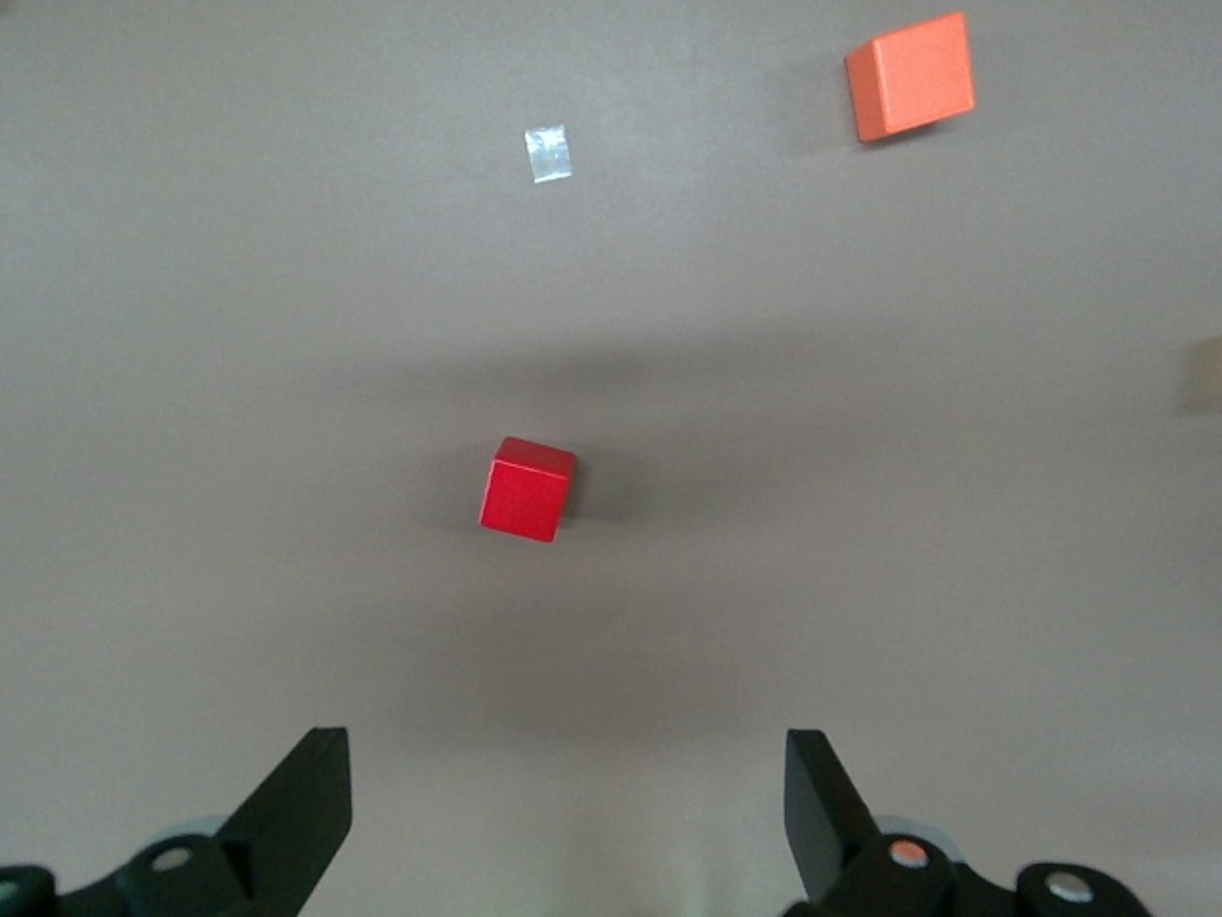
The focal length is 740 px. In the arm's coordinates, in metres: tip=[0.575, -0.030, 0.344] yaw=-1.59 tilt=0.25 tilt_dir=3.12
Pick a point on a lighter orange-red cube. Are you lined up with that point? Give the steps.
Lighter orange-red cube: at (909, 77)
Where the gripper would land: (600, 384)
Gap right in the picture ≈ 0.172 m
Gap up in the picture ≈ 0.176 m
Picture right, in the arm's axes = (cos(yaw), sin(yaw)) = (cos(-1.59), sin(-1.59)) = (-0.019, -1.000)
Picture up, in the arm's axes = (-sin(yaw), cos(yaw)) = (1.000, -0.019)
Move = gap right * picture right + gap up * picture up = 0.172 * (-0.019, -1.000) + 0.176 * (1.000, -0.019) = (0.173, -0.175) m
Goal = tip + move = (0.575, -0.030) + (0.173, -0.175) = (0.748, -0.205) m
Distance to move = sqrt(0.173^2 + (-0.175)^2) = 0.246 m
Lined up (within 0.02 m)? 0.246 >= 0.02, so no
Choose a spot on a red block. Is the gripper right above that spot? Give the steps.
Red block: at (531, 476)
Where the gripper would land: (600, 384)
Gap right in the picture ≈ -0.043 m
Gap up in the picture ≈ -0.046 m
Picture right, in the arm's axes = (cos(yaw), sin(yaw)) = (cos(-1.59), sin(-1.59)) = (-0.019, -1.000)
Picture up, in the arm's axes = (-sin(yaw), cos(yaw)) = (1.000, -0.019)
Move = gap right * picture right + gap up * picture up = -0.043 * (-0.019, -1.000) + (-0.046) * (1.000, -0.019) = (-0.045, 0.044) m
Goal = tip + move = (0.575, -0.030) + (-0.045, 0.044) = (0.530, 0.014) m
Distance to move = sqrt((-0.045)^2 + 0.044^2) = 0.063 m
Lined up (within 0.02 m)? 0.063 >= 0.02, so no
